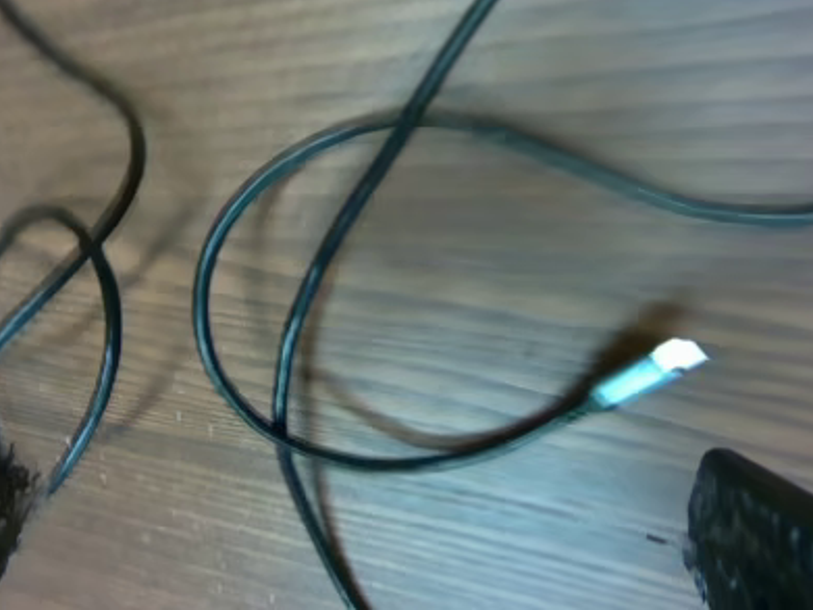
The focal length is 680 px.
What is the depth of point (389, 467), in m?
0.22
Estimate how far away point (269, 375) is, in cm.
22.9
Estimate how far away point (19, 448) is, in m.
0.27
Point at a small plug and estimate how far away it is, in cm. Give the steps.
Location: (678, 352)
Opposite edges: (594, 407), (695, 344)
Size in the image = √((695 - 594)² + (407 - 344)²) = 119 px
Real size ≈ 3.3 cm
Depth = focal length × real size / size in the image = 680 × 3.3 / 119 = 18.9 cm
